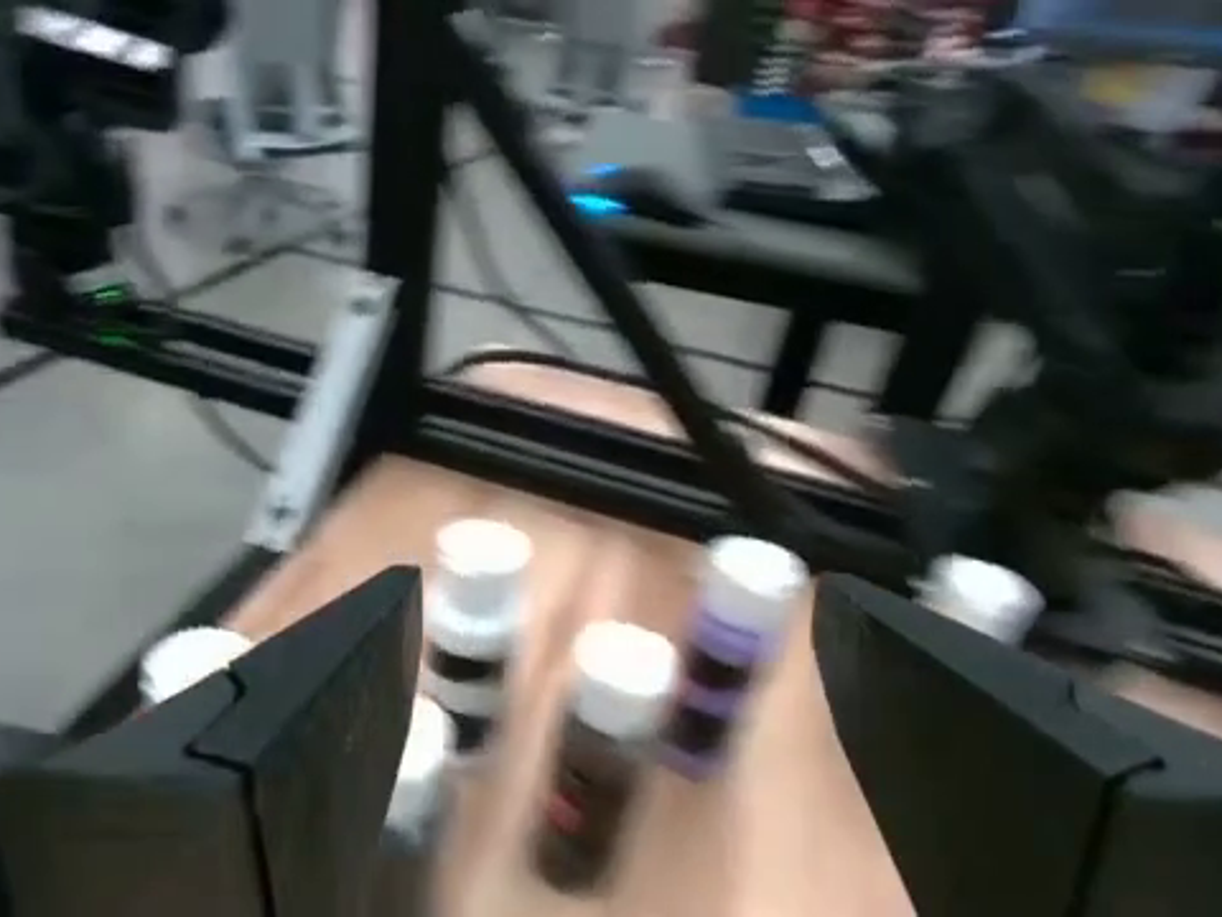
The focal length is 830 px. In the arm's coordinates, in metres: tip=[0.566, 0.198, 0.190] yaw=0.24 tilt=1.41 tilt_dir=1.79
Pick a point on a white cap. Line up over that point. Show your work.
White cap: pixel (627, 661)
Going straight down, the gripper lands: below the picture
Gap right in the picture ≈ 0.026 m
Gap up in the picture ≈ 0.095 m
Picture right, in the arm's axes = (cos(yaw), sin(yaw)) = (cos(0.24), sin(0.24)) = (0.971, 0.238)
Picture up, in the arm's axes = (-sin(yaw), cos(yaw)) = (-0.238, 0.971)
Move = gap right × picture right + gap up × picture up = 0.026 × (0.971, 0.238) + 0.095 × (-0.238, 0.971) = (0.003, 0.098) m
New position = tip + move = (0.566, 0.198) + (0.003, 0.098) = (0.569, 0.296) m
Distance to move = √(0.003² + 0.098²) = 0.098 m
Lined up before moving (within 0.02 m)? 0.098 ≥ 0.02, so no
